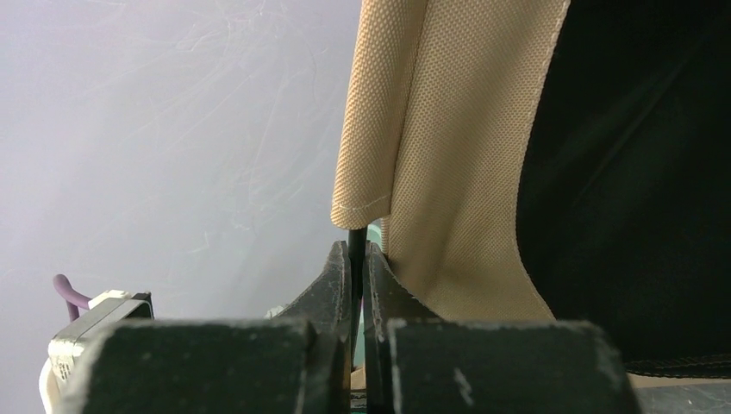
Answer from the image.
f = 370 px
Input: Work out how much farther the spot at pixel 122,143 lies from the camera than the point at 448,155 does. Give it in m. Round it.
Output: Approximately 0.39 m
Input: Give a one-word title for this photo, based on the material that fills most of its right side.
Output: Fabric
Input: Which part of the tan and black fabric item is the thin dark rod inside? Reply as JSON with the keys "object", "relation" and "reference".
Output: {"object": "thin dark rod", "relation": "in", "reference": "tan fabric sleeve"}
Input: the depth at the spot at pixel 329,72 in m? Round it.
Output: Approximately 0.64 m
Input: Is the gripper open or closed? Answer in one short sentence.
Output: The gripper is nearly closed, with its fingertips around the thin dark rod.
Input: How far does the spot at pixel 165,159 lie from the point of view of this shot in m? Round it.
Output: Approximately 0.53 m
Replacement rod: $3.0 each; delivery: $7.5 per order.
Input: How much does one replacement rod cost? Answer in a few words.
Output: $3.0 each
